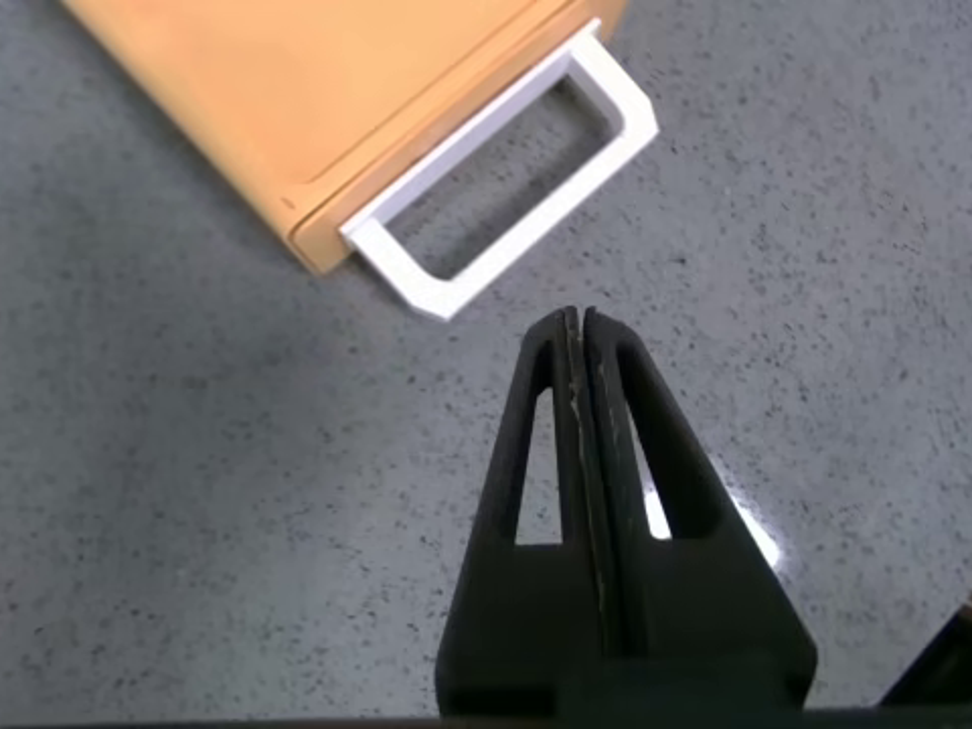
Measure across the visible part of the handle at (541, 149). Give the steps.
True size ≈ 14.4 cm
Edges: (388, 278), (629, 77)
Size in pixels = √((629 − 388)² + (278 − 77)²) = 314 px
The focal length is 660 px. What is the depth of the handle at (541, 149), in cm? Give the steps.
Depth = focal length × true size ÷ size in pixels = 660 × 14.4 ÷ 314 = 30.3 cm
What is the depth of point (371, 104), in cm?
25.4
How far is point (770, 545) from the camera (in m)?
0.33
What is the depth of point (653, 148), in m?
0.34
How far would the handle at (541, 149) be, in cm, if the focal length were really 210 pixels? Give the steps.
Depth = focal length × true size ÷ size in pixels = 210 × 14.4 ÷ 314 = 9.6 cm
